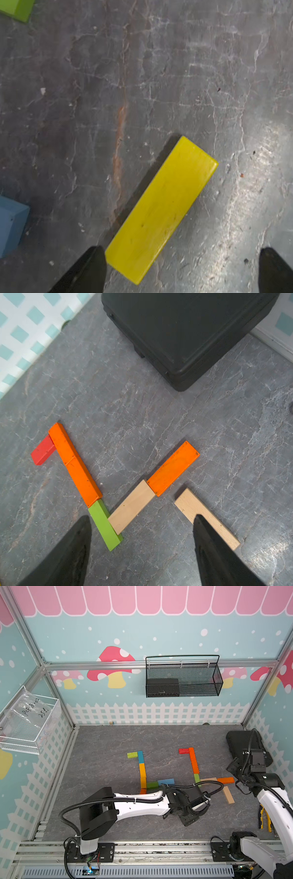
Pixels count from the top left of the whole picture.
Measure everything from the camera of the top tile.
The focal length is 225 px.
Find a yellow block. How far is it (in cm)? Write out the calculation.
Pixel: (161, 210)
Opposite edges: (119, 271), (201, 149)
Size in pixels = √((201 − 119)² + (271 − 149)²) = 147 px
Real size ≈ 8.8 cm
Distance from the camera = focal length × real size / size in pixels = 225 × 8.8 / 147 = 13.5 cm
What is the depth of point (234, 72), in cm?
15.4
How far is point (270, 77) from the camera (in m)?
0.154
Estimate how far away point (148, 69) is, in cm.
15.4
